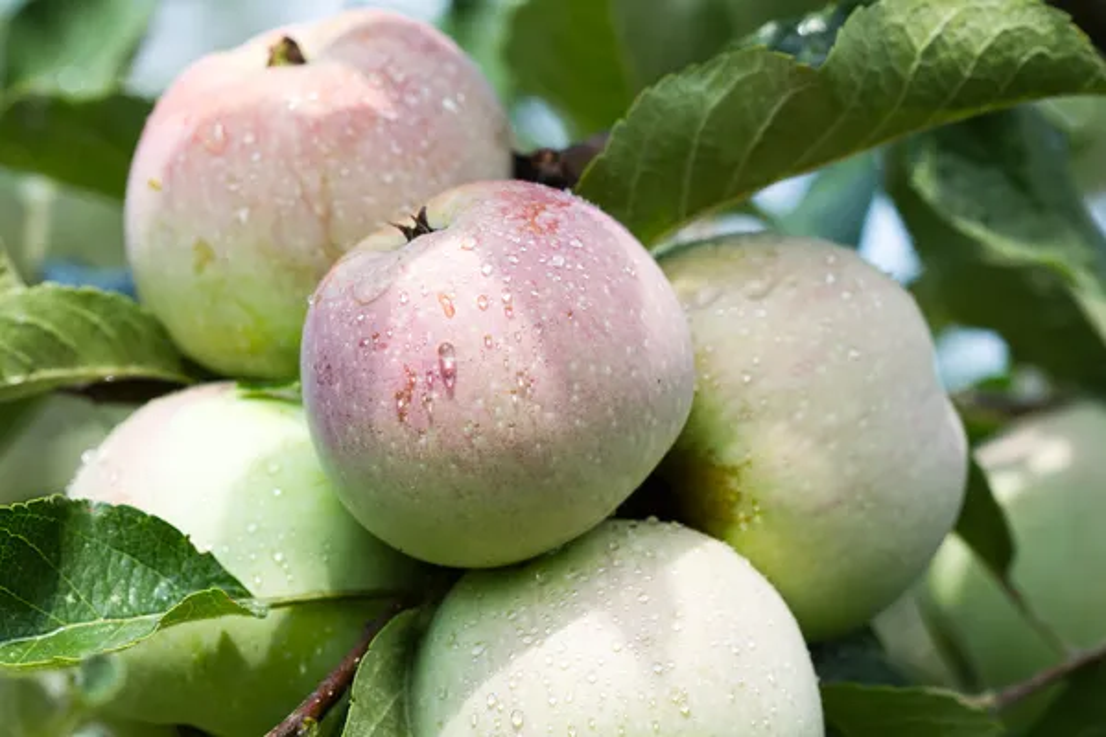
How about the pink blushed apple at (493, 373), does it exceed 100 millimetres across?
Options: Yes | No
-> No
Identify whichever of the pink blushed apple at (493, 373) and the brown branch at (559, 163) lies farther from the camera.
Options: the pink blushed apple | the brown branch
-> the brown branch
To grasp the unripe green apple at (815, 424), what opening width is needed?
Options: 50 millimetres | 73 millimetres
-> 73 millimetres
